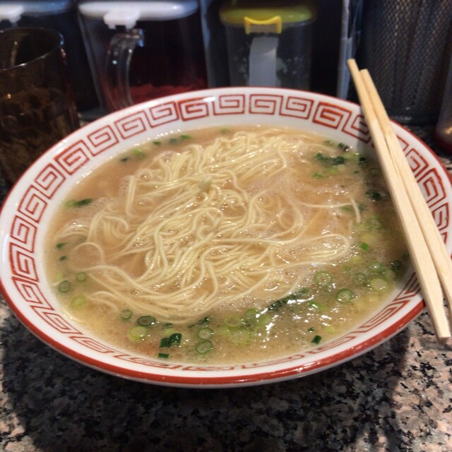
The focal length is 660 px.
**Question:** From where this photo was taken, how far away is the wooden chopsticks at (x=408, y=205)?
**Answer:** 31.2 cm

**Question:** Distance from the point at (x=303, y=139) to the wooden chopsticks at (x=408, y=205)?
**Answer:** 12.7 cm

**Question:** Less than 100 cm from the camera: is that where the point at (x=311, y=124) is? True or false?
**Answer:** True

